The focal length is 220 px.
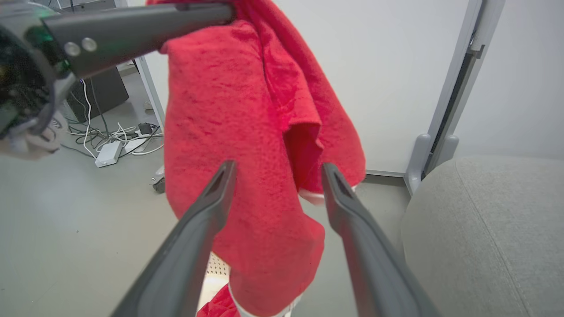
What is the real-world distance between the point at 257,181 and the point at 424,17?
65.0 cm

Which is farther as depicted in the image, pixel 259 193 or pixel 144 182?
pixel 144 182

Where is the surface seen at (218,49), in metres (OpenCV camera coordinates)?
(-0.027, -0.047, 0.093)

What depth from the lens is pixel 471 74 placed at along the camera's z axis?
0.551 meters

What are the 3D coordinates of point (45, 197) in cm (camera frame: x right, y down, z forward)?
(-103.7, 18.1, 89.8)

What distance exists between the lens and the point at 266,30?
0.101 m

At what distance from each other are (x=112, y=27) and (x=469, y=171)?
50.2 centimetres

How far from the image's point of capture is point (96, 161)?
3.493 ft

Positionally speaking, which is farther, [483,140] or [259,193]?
[483,140]

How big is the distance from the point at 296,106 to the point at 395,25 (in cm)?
60.2

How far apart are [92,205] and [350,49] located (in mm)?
1099

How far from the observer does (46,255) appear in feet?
2.169

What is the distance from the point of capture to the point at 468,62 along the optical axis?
1.775 feet

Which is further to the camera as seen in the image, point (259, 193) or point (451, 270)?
point (451, 270)

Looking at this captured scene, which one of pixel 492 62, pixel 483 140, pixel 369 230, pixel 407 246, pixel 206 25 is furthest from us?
pixel 483 140

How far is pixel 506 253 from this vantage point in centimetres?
24.1

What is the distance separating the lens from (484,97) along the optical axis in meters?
0.571

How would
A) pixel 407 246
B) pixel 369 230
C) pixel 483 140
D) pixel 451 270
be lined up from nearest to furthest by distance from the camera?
1. pixel 369 230
2. pixel 451 270
3. pixel 407 246
4. pixel 483 140

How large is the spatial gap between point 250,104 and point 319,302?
576 millimetres

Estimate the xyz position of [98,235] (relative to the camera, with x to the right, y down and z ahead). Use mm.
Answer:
(-624, 273, 717)

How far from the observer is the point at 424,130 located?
2.192 ft

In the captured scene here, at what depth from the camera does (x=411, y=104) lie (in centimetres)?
63.3

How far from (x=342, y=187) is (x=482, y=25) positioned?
27.53 inches
